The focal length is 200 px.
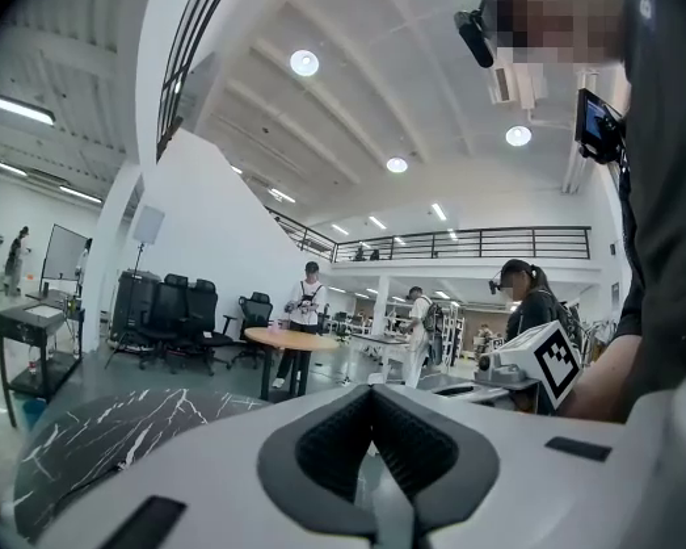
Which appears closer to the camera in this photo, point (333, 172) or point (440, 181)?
point (440, 181)

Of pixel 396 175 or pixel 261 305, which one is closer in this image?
pixel 261 305

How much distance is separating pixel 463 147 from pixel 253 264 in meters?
6.18

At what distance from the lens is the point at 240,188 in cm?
386.4

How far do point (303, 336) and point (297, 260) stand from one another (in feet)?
10.02

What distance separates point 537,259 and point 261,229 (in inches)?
233.26

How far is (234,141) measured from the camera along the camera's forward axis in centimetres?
636.2

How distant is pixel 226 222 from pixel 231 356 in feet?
8.20

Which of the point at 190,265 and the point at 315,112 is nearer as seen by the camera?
the point at 190,265

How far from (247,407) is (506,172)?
673.8cm

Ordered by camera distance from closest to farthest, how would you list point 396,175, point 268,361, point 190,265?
1. point 268,361
2. point 190,265
3. point 396,175

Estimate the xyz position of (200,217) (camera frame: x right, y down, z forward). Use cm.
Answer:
(-267.2, -108.3, 331.2)

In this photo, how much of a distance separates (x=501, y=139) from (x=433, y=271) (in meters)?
4.00

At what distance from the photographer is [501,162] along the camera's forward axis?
4093 mm

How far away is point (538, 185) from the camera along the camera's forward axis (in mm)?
3513

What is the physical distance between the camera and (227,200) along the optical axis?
367.4 centimetres

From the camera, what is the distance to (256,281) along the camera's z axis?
4098mm

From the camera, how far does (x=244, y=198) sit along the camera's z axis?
12.888 ft

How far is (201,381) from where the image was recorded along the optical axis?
1.91 metres

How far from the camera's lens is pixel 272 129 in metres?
5.68

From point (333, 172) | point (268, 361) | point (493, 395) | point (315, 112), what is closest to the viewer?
point (493, 395)

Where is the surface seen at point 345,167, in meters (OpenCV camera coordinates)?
(0.028, -3.773, 6.598)

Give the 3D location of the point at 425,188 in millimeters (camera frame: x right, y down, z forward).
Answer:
(2491, -2715, 5574)
